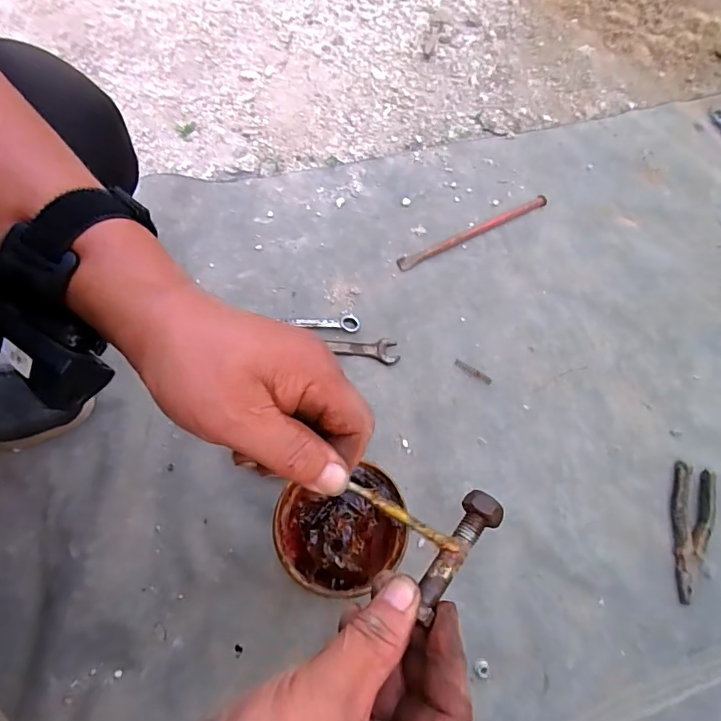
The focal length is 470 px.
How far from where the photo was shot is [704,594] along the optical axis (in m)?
0.538

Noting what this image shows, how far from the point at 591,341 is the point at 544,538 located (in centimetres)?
29.1

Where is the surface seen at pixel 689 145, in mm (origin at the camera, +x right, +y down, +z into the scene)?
(594, -388, 850)

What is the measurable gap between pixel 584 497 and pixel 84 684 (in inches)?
22.82

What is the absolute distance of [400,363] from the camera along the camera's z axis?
652mm

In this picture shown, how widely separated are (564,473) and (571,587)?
131 mm

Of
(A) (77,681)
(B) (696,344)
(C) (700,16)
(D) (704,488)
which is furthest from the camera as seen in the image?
(C) (700,16)

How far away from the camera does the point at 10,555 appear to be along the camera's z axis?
1.645 feet

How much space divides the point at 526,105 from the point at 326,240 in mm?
496

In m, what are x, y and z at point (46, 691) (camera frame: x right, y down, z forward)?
(-0.306, 0.323, 0.459)

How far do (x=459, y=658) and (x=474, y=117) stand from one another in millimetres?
898

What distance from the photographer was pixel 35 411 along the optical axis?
0.548 metres

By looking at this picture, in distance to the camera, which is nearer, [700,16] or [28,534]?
[28,534]

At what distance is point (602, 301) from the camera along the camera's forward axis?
2.302 ft

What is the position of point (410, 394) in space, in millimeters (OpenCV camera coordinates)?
(66, 45, 626)

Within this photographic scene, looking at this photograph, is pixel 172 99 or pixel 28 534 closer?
pixel 28 534

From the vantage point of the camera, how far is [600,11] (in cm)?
100.4

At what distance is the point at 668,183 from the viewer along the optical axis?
0.815 metres

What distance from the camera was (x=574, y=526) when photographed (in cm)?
56.5

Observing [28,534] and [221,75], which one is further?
[221,75]

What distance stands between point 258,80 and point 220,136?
0.158 metres

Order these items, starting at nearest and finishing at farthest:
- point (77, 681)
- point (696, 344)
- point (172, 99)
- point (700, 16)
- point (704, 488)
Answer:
point (77, 681)
point (704, 488)
point (696, 344)
point (172, 99)
point (700, 16)

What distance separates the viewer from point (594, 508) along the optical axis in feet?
1.886
